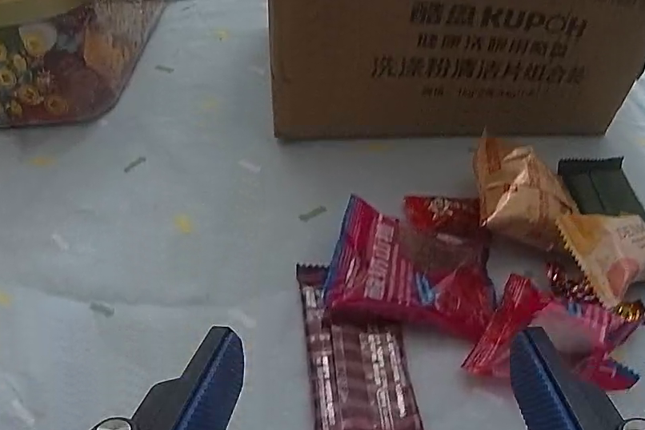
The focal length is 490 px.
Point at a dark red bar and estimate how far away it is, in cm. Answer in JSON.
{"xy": [366, 397], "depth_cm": 18.7}
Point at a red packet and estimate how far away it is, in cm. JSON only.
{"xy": [398, 277], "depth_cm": 20.9}
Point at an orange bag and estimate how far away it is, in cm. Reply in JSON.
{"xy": [514, 189], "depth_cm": 22.7}
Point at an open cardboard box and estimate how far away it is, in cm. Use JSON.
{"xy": [462, 9], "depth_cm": 23.0}
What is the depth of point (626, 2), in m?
0.23
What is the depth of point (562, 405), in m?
0.08
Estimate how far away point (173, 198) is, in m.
0.25
